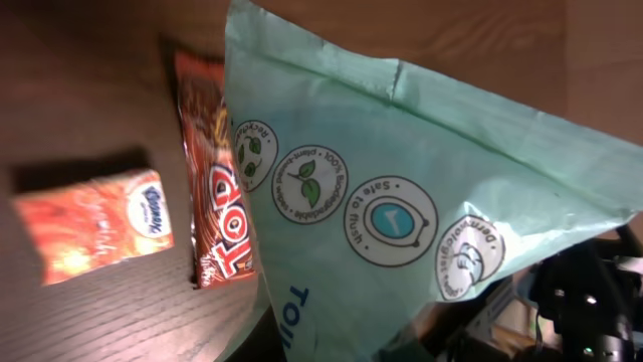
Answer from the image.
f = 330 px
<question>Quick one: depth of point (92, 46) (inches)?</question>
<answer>approx. 8.1 inches</answer>
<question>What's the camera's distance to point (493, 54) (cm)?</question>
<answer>approx. 52.8 centimeters</answer>
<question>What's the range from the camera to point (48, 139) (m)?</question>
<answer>approx. 0.196 meters</answer>
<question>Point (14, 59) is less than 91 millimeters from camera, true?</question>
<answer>no</answer>
